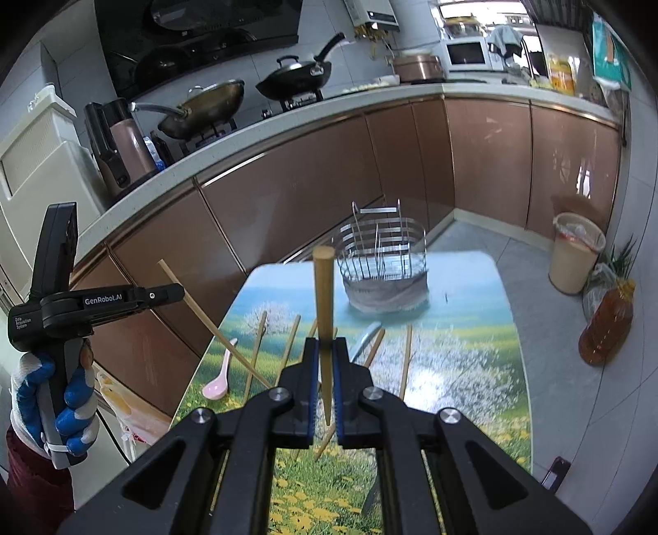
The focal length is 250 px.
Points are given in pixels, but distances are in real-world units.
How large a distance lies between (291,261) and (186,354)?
1.379ft

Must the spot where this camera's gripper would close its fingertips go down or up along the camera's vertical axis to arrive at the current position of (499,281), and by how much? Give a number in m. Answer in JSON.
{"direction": "up", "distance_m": 0.028}

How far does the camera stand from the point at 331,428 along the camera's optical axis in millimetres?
307

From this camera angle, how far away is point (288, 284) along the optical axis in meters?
0.577

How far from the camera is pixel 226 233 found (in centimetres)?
59.0

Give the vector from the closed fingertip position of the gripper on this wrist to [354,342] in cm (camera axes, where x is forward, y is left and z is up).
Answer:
(28.6, -4.7, -7.3)

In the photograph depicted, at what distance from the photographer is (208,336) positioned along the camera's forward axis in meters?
0.657

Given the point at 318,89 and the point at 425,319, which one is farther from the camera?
the point at 318,89

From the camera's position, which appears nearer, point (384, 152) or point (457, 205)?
point (384, 152)

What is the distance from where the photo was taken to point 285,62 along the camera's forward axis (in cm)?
72.4

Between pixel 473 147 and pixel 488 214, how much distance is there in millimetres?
374

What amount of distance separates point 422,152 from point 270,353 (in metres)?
0.981

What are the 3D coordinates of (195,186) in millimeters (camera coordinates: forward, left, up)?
(496, 299, 208)

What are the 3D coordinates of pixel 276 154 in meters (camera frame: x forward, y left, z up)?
(0.586, 0.126, 0.315)

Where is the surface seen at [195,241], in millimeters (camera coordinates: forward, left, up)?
(546, 313, 86)

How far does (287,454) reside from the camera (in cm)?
29.2

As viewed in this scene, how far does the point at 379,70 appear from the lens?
1234 mm

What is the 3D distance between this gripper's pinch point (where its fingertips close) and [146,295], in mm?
161

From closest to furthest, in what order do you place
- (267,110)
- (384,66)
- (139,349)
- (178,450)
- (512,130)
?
(178,450), (139,349), (267,110), (512,130), (384,66)

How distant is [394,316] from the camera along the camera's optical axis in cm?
42.9

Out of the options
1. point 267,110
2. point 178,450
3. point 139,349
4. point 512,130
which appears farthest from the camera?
point 512,130

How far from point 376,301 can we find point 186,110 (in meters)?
0.707

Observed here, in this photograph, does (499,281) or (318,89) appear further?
(318,89)

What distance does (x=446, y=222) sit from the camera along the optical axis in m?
1.280

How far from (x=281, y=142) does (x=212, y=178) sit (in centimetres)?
20.1

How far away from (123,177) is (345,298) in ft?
1.877

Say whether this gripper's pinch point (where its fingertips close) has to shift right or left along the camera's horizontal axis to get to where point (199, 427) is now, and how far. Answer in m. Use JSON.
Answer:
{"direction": "left", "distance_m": 0.035}
